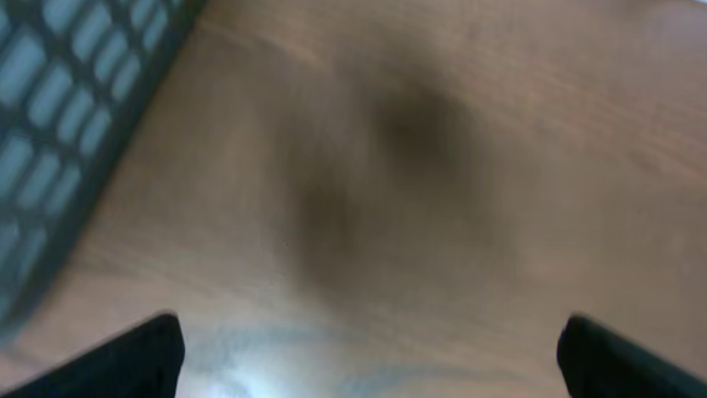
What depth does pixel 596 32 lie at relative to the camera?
33.4 centimetres

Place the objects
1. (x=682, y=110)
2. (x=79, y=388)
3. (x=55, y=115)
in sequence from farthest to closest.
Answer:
(x=682, y=110), (x=55, y=115), (x=79, y=388)

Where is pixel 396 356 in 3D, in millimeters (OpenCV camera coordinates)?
(28, 103, 258)

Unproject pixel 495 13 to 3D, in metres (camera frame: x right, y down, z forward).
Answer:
(0.121, -0.158, 0.330)

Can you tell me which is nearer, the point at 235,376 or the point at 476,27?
the point at 235,376

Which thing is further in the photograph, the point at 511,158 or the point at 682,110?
the point at 682,110

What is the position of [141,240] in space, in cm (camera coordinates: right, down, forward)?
(-13.8, 2.7, 26.2)

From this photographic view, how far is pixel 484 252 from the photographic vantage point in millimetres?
279

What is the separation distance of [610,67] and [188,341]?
15.29 inches

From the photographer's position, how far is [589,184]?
0.981 feet

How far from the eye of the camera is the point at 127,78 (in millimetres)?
242

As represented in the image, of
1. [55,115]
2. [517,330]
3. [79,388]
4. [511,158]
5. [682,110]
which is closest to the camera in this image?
[79,388]

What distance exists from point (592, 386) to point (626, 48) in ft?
1.175

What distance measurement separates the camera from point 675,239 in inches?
11.57

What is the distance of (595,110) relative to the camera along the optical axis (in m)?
0.315

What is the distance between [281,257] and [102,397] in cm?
19.2

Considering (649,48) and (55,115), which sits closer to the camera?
(55,115)

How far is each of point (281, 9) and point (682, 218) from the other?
357mm

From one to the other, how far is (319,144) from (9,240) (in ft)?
0.594

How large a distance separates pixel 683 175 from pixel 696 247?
0.058m

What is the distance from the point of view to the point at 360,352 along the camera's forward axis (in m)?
0.256

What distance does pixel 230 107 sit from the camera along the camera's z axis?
0.290 metres

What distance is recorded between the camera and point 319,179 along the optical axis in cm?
28.3
